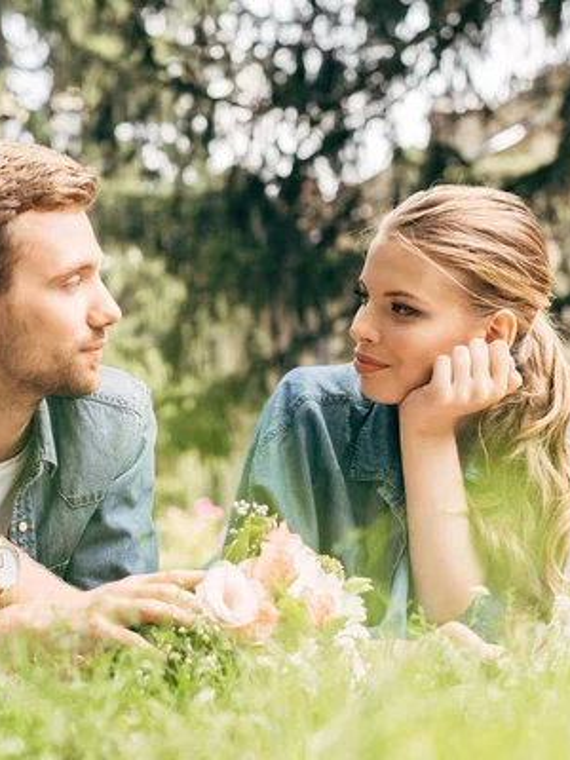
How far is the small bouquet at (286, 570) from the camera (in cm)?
227.9
